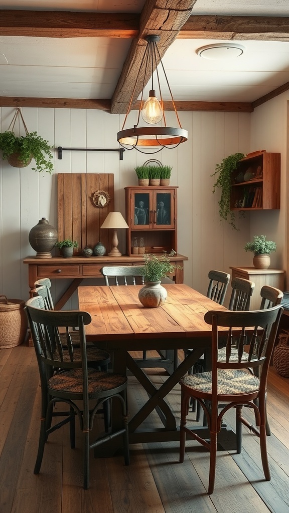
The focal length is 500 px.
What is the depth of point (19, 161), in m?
5.512
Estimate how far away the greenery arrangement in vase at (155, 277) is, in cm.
331.6
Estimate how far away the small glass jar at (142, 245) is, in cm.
577.0
